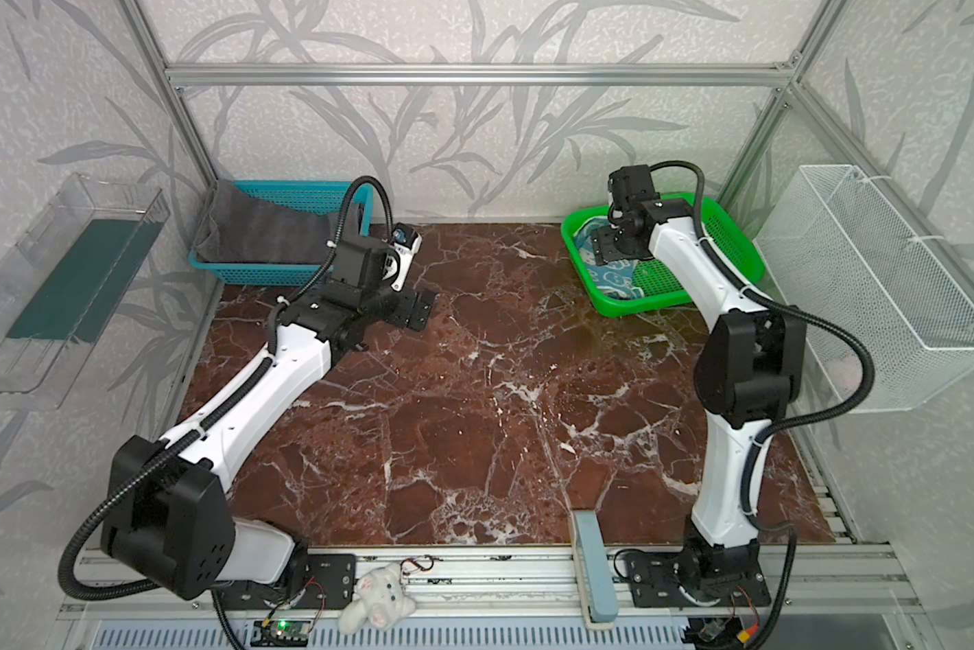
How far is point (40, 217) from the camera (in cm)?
69.5
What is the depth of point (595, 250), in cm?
92.7
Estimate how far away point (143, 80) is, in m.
0.928
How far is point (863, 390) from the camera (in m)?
0.502
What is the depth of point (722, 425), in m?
0.587
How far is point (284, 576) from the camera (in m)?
0.644
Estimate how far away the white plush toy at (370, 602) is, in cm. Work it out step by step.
Opposite edges: (338, 619), (403, 586)
Real size ≈ 9.8 cm
Size in the image = √((403 - 338)² + (619 - 586)²) = 73 px
Focal length ≈ 500 px
Distance from the camera = focal length · real size / size in the image = 500 · 9.8 / 73 = 67.1 cm
